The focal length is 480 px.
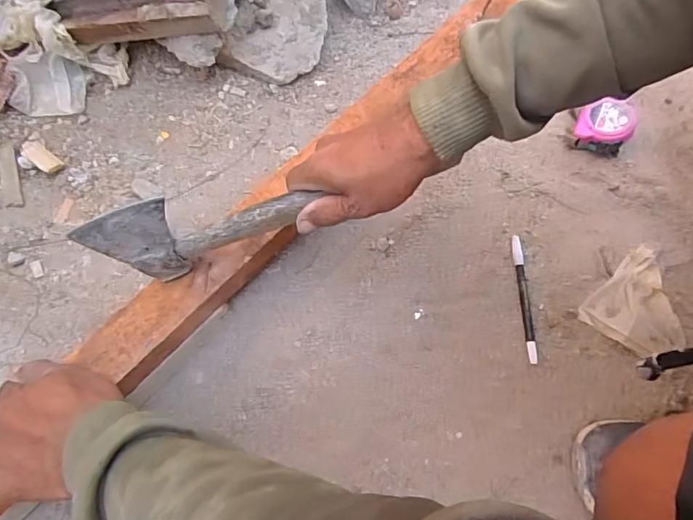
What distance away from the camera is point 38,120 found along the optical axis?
1.990 feet

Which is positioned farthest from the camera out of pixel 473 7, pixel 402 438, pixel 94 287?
pixel 473 7

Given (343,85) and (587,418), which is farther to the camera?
(343,85)

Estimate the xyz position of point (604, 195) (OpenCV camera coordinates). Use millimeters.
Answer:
(312, -78, 581)

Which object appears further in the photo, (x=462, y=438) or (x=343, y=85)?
(x=343, y=85)

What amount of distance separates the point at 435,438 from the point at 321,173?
0.944 feet

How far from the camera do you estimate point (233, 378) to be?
494 millimetres

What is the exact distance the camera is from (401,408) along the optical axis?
489 millimetres

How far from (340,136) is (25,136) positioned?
447 millimetres

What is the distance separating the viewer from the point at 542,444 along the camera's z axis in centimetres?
49.0

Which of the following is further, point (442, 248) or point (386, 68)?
point (386, 68)

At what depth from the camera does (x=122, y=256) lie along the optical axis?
15.98 inches

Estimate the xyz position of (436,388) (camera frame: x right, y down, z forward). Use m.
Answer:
(0.093, 0.133, 0.498)

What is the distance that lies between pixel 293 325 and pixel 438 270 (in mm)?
175

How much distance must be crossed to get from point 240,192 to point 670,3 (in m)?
0.44

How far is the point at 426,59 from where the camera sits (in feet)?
1.90

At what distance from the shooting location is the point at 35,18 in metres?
0.57

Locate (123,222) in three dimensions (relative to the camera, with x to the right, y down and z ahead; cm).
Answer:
(-17.5, -2.9, 37.5)

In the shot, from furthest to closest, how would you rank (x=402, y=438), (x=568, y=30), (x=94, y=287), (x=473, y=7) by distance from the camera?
(x=473, y=7) > (x=94, y=287) > (x=402, y=438) > (x=568, y=30)

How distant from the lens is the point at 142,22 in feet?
1.81

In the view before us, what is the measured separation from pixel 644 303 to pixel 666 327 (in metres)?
0.03

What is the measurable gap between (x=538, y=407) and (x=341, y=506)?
0.35m

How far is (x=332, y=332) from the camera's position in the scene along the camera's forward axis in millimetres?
514
